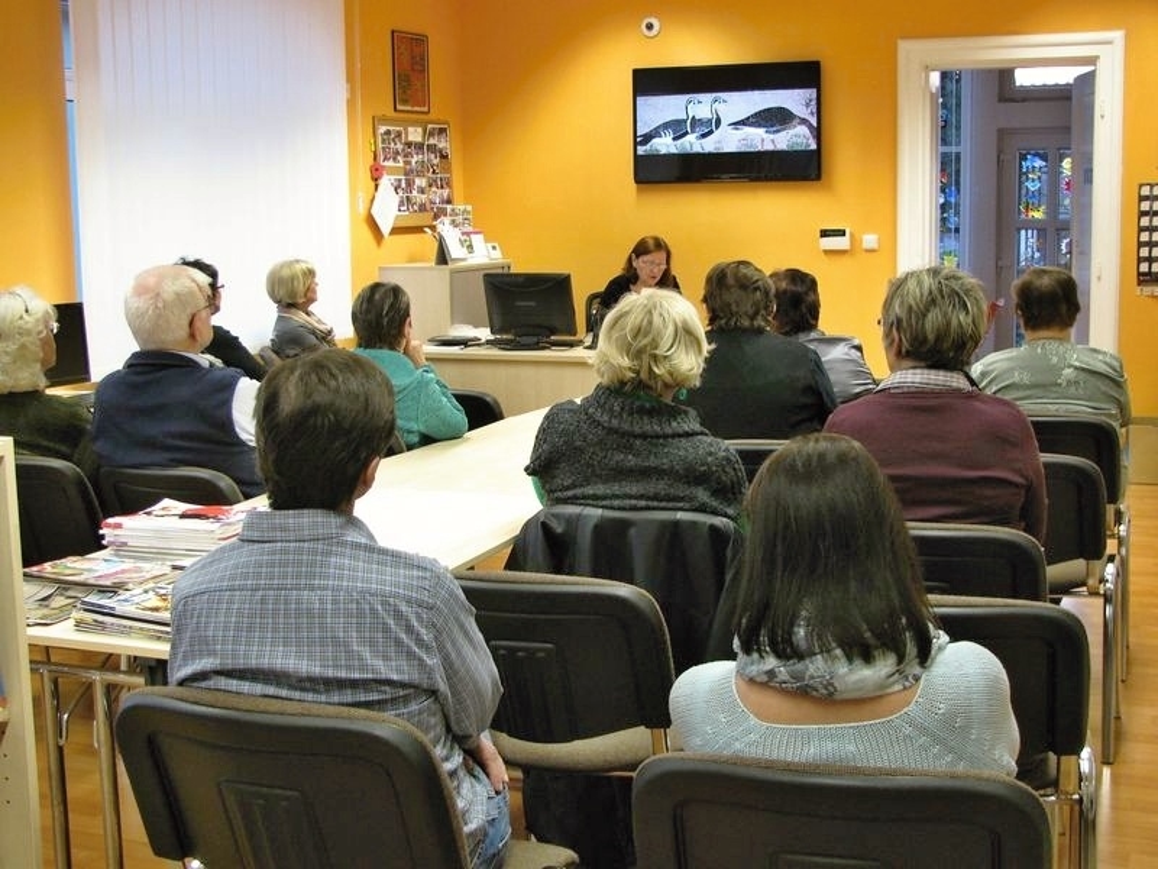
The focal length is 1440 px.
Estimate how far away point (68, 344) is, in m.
5.742
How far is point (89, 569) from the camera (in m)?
2.746
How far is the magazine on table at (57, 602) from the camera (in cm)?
263.7
